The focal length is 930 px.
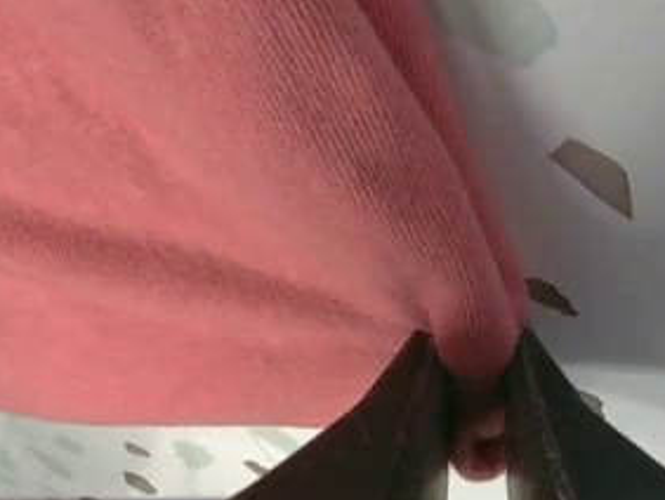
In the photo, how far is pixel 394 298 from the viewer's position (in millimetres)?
130

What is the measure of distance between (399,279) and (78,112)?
2.10 inches

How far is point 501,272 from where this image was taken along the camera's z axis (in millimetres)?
130

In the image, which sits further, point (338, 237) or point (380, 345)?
point (380, 345)

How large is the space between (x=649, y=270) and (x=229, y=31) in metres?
0.062

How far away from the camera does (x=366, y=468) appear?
0.089m

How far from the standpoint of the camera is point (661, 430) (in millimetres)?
148

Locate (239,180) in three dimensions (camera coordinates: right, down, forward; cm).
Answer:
(-1.2, -0.9, 12.5)

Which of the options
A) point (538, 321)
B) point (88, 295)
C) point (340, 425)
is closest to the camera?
point (340, 425)

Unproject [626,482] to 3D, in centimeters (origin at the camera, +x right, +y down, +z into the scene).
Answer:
(2.7, 2.1, 8.2)

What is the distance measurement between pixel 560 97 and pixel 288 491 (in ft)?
0.174

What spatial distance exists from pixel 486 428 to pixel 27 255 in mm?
86

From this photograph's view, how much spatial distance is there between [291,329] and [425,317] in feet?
0.099

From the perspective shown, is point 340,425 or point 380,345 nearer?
point 340,425

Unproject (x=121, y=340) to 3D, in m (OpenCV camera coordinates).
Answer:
(-0.039, 0.017, 0.186)

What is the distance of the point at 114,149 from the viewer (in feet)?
0.466

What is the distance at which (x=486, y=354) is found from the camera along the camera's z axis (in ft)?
0.429

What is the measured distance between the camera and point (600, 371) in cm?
14.3

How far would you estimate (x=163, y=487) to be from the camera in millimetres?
299

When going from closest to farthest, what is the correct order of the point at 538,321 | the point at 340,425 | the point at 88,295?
the point at 340,425 < the point at 538,321 < the point at 88,295

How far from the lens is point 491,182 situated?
12.1cm
